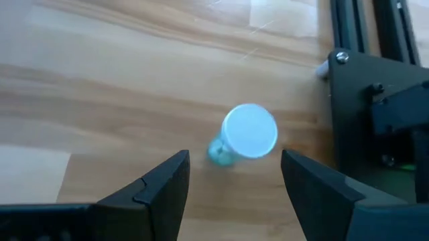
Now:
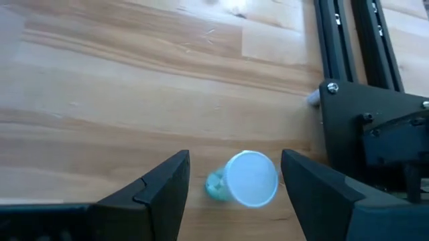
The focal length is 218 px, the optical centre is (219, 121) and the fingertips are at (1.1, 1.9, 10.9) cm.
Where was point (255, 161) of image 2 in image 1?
[256, 112]
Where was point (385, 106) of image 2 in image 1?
[398, 78]
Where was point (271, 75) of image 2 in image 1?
[279, 47]
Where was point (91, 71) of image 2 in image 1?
[100, 36]
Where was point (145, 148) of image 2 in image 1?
[150, 110]
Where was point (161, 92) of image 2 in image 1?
[167, 58]
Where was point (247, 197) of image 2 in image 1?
[246, 149]
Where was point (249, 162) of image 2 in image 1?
[249, 113]
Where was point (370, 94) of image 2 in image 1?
[382, 66]
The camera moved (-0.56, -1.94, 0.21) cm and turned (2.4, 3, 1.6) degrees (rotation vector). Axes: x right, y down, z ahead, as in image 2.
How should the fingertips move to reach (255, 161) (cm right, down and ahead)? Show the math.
Same point in image 1: (256, 112)
Lens distortion: small
With the camera's turn undone = (256, 112) rotated by (-2.4, -3, -1.6) degrees = (244, 120)
Disparity in y = 120 - 161 = -41 px
Pixels from centre = 120 - 121 = -1 px
Depth = (focal length * move down - pixels from centre * move ahead) / disparity = (218 * (-1.94) - (-1) * 0.21) / (-41) = (-422.92 - (-0.21)) / (-41) = -422.71 / (-41) = 10.3 cm
Right of the camera = (x - centre x) * depth / focal length = (255 - 219) * 10.3 / 218 = 1.7 cm
Down from the camera = (y - centre y) * depth / focal length = (161 - 121) * 10.3 / 218 = 1.9 cm
From the fingertips = (right, down, depth) - fingertips = (1.7, 1.9, 10.3) - (1.1, 1.9, 10.9) = (0.6, 0.0, -0.6) cm
If I closed now, would that point be between the fingertips? yes
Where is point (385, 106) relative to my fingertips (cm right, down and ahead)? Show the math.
Same point in image 1: (398, 78)
Lens distortion: small
With the camera's turn undone = (398, 78) rotated by (-2.4, -3, -1.6) degrees = (377, 84)
Disparity in y = 84 - 106 = -22 px
Pixels from centre = 84 - 121 = -37 px
Depth = (focal length * move down - pixels from centre * move ahead) / disparity = (218 * (-1.94) - (-37) * 0.21) / (-22) = (-422.92 - (-7.77)) / (-22) = -415.15 / (-22) = 18.9 cm
Right of the camera: about 14.6 cm
Down from the camera: about -1.3 cm
From the fingertips = (right, down, depth) - fingertips = (14.6, -1.3, 18.9) - (1.1, 1.9, 10.9) = (13.5, -3.2, 8.0) cm
If I closed now, would that point be between the fingertips? no
